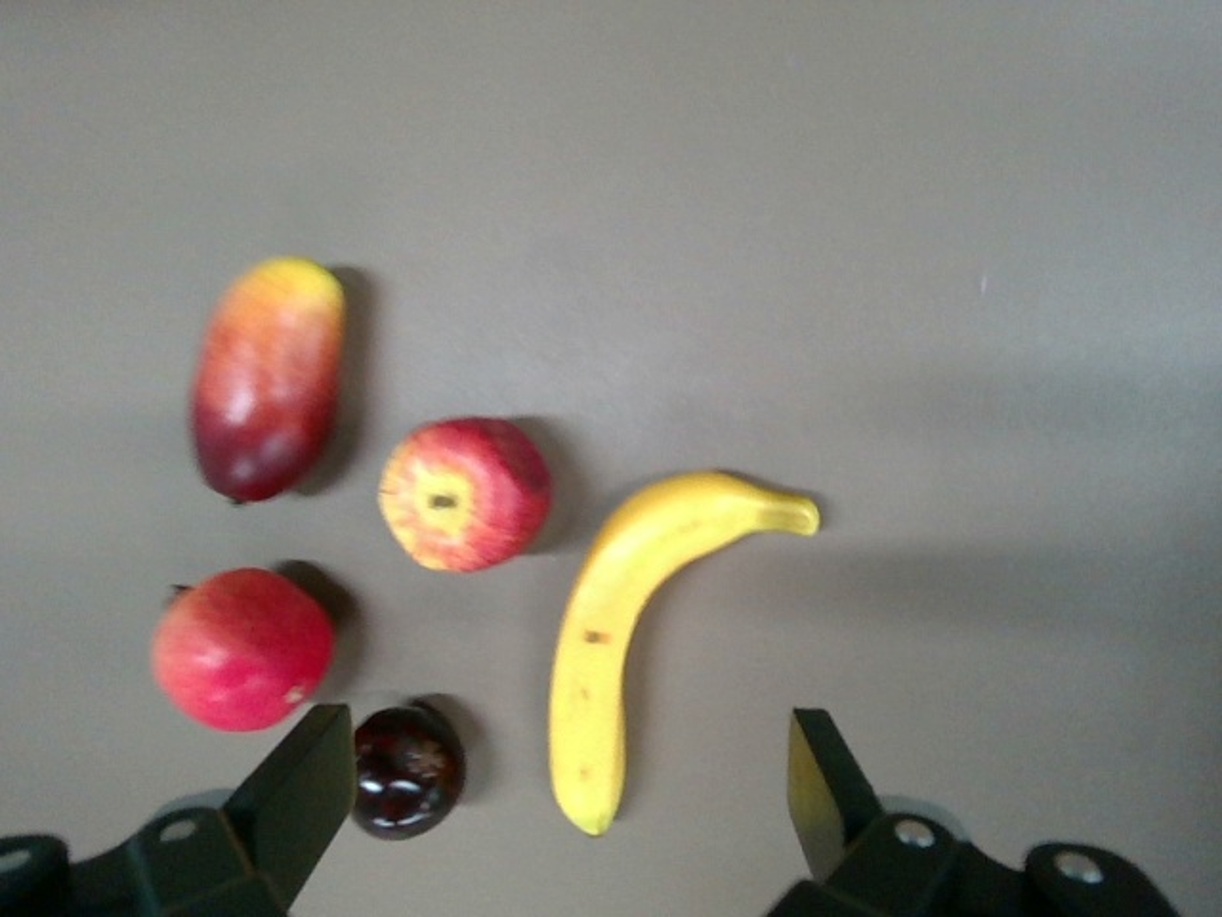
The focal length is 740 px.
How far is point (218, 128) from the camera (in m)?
0.384
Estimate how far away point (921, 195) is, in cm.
31.8
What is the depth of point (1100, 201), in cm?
30.4
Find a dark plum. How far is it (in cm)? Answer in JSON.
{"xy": [403, 770], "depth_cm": 34.3}
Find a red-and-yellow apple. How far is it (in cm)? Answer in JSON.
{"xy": [464, 493], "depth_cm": 30.7}
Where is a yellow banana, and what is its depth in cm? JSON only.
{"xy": [604, 608], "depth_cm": 32.4}
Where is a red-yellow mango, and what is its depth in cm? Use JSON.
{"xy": [266, 375], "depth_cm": 33.4}
